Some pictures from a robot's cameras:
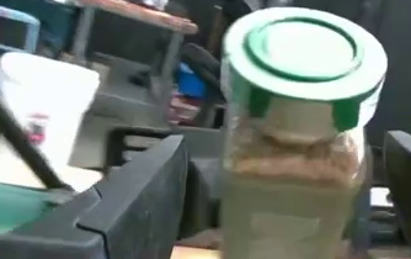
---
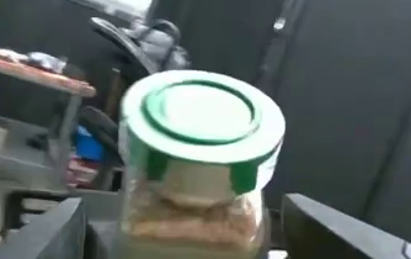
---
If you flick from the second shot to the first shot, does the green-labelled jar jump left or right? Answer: Right
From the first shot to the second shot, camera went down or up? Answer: Up
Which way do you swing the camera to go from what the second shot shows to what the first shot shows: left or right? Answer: Left
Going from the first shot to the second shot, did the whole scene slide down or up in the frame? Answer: Down
